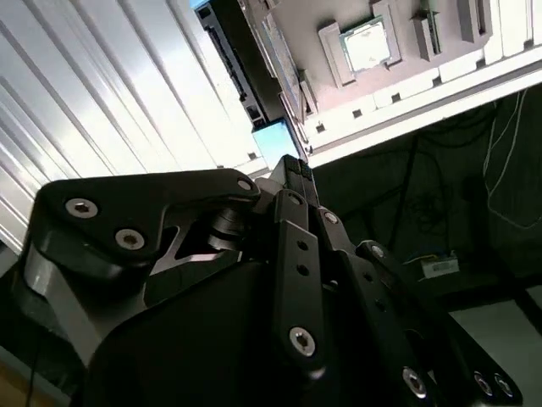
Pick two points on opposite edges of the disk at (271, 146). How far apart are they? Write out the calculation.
Real span ~ 2.0 cm
Endpoints: (260, 151), (291, 138)
Span in pixels = sqrt((291 - 260)**2 + (151 - 138)**2) = 34 px
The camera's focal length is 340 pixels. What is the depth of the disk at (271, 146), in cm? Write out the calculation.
Distance = focal length * real span / span in pixels = 340 * 2.0 / 34 = 20.0 cm
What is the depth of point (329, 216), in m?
0.13
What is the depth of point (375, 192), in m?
1.33
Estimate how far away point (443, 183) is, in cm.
130.8
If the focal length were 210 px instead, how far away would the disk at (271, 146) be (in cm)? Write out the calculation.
Distance = focal length * real span / span in pixels = 210 * 2.0 / 34 = 12.4 cm
